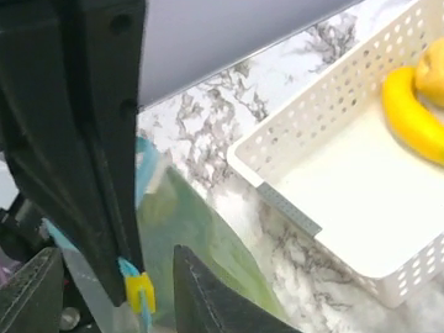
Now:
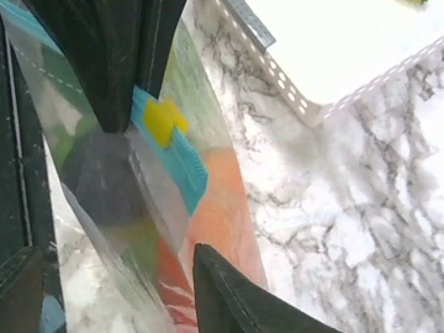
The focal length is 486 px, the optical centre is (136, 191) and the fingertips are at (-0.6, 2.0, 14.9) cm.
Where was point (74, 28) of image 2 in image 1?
[68, 220]
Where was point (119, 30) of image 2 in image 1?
[84, 211]
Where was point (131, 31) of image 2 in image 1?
[96, 211]
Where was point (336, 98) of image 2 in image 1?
[395, 268]
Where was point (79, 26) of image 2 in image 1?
[70, 218]
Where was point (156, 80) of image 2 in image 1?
[133, 249]
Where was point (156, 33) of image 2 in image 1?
[121, 209]
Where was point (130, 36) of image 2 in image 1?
[97, 215]
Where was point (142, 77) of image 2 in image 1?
[120, 248]
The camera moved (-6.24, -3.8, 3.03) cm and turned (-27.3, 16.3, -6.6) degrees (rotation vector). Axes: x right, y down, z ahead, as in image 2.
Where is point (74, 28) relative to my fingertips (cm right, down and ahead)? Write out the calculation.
In image 1: (68, 220)
Lens distortion: small
Corrected for the turn = (68, 220) rotated by (27.3, -16.3, 6.6) degrees = (-89, -54)
Disparity in x = -89 - 74 = -163 px
Pixels from centre = -89 - 136 = -225 px
Depth = (focal length · move right - pixels from centre · move ahead) / disparity = (486 · (-6.24) - (-225) · 3.03) / (-163) = (-3032.64 - (-681.75)) / (-163) = -2350.89 / (-163) = 14.4 cm
Right of the camera = (x - centre x) · depth / focal length = (74 - 136) · 14.4 / 486 = -1.8 cm
Down from the camera = (y - centre y) · depth / focal length = (28 - 191) · 14.4 / 486 = -4.8 cm
Offset = (right, down, depth) - fingertips = (-1.8, -4.8, 14.4) - (-0.6, 2.0, 14.9) = (-1.2, -6.8, -0.5) cm
Between the fingers? no
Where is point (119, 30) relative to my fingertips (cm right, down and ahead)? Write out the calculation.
In image 1: (84, 211)
Lens distortion: small
Corrected for the turn = (84, 211) rotated by (27.3, -16.3, 6.6) degrees = (-69, -62)
Disparity in x = -69 - 119 = -188 px
Pixels from centre = -69 - 136 = -205 px
Depth = (focal length · move right - pixels from centre · move ahead) / disparity = (486 · (-6.24) - (-205) · 3.03) / (-188) = (-3032.64 - (-621.15)) / (-188) = -2411.49 / (-188) = 12.8 cm
Right of the camera = (x - centre x) · depth / focal length = (119 - 136) · 12.8 / 486 = -0.4 cm
Down from the camera = (y - centre y) · depth / focal length = (30 - 191) · 12.8 / 486 = -4.2 cm
Offset = (right, down, depth) - fingertips = (-0.4, -4.2, 12.8) - (-0.6, 2.0, 14.9) = (0.2, -6.2, -2.1) cm
Between the fingers? no
